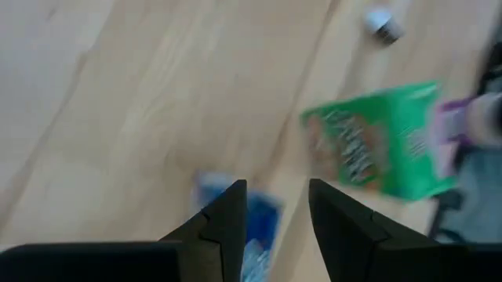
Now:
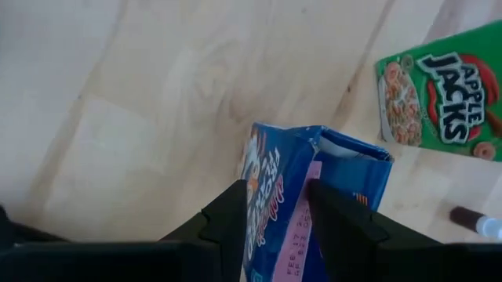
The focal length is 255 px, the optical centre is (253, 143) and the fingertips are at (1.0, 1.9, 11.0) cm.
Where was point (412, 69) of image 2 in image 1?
[323, 123]
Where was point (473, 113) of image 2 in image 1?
[362, 160]
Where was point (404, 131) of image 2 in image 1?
[324, 171]
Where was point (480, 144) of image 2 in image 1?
[369, 182]
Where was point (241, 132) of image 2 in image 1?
[187, 180]
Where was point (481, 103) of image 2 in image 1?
[364, 153]
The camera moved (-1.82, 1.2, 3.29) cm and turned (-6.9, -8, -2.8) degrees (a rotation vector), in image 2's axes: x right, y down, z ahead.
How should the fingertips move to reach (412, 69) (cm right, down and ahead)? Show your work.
Same point in image 1: (323, 123)
Lens distortion: small
Corrected for the turn = (323, 123) rotated by (6.9, 8, 2.8) degrees = (366, 94)
Parallax in x = 366 - 412 = -46 px
Pixels from centre = 366 - 253 = 113 px
Depth = (focal length * move right - pixels from centre * move ahead) / parallax = (255 * (-1.82) - 113 * 3.29) / (-46) = (-464.1 - 371.77) / (-46) = -835.87 / (-46) = 18.2 cm
Right of the camera ~ 11.5 cm
Down from the camera ~ -5.4 cm
Offset = (right, down, depth) - fingertips = (11.5, -5.4, 18.2) - (1.0, 1.9, 11.0) = (10.5, -7.3, 7.2) cm
If I closed now, would that point be between the fingertips? no
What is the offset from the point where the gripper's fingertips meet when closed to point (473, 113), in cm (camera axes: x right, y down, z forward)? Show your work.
Same point in image 1: (362, 160)
Lens distortion: small
Corrected for the turn = (362, 160) rotated by (6.9, 8, 2.8) degrees = (407, 136)
Parallax in x = 407 - 473 = -66 px
Pixels from centre = 407 - 253 = 154 px
Depth = (focal length * move right - pixels from centre * move ahead) / parallax = (255 * (-1.82) - 154 * 3.29) / (-66) = (-464.1 - 506.66) / (-66) = -970.76 / (-66) = 14.7 cm
Right of the camera ~ 12.9 cm
Down from the camera ~ -1.7 cm
Offset = (right, down, depth) - fingertips = (12.9, -1.7, 14.7) - (1.0, 1.9, 11.0) = (11.9, -3.6, 3.7) cm
If I closed now, would that point be between the fingertips? no
